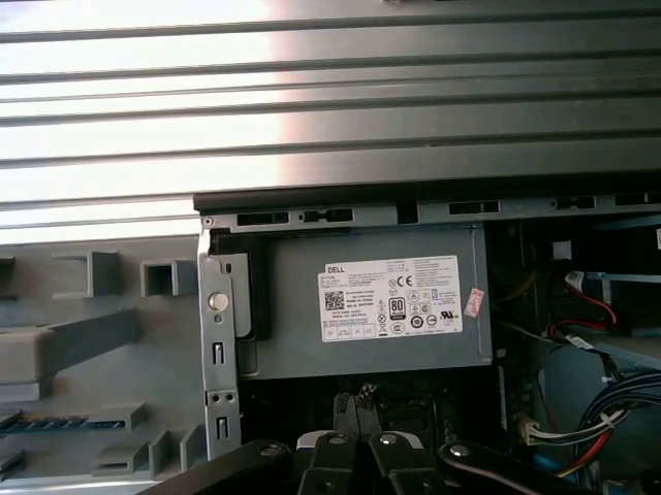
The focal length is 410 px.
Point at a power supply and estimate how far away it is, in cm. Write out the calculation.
Pixel: (372, 310)
Edges: (200, 299), (487, 281)
Apparent size = sqrt((487 - 200)**2 + (299 - 281)**2) = 288 px
True size ~ 15.3 cm
Distance = focal length * true size / apparent size = 410 * 15.3 / 288 = 21.8 cm
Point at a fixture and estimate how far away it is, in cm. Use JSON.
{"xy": [84, 341], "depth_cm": 28.4}
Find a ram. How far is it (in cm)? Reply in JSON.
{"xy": [46, 423], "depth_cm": 35.8}
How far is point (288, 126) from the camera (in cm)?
38.5
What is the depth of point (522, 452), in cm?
34.0
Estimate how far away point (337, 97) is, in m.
0.39
